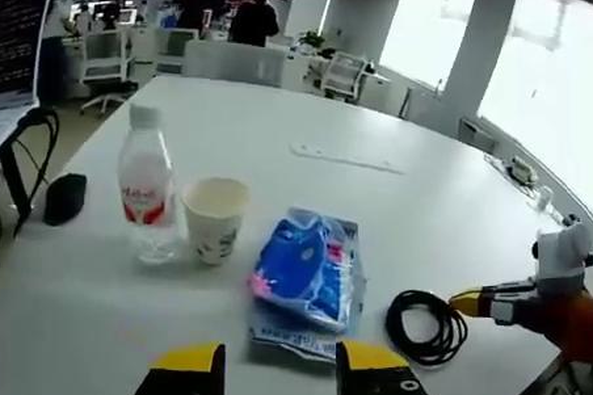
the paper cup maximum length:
3.7 inches
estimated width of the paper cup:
2.2 inches
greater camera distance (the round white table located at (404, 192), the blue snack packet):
the round white table
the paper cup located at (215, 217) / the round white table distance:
18.5 inches
